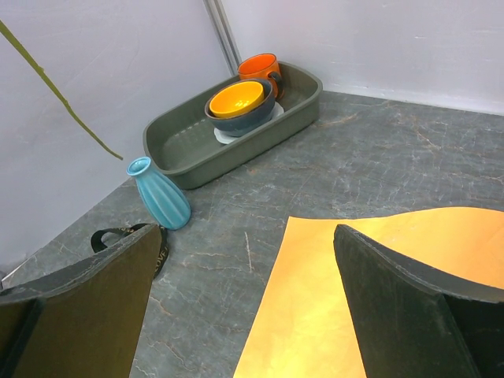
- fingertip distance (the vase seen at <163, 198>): 13.0 inches.
